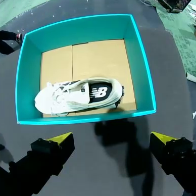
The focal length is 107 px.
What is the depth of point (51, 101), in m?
0.27
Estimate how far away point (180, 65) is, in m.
0.41
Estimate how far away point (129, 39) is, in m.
0.33
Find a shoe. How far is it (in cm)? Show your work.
Position in the image: (79, 96)
Edges: (77, 81), (81, 111)
Apparent size = sqrt((81 - 77)^2 + (111 - 81)^2) = 30 px
True size ≈ 8.0 cm
Depth = focal length * true size / apparent size = 107 * 8.0 / 30 = 28.5 cm
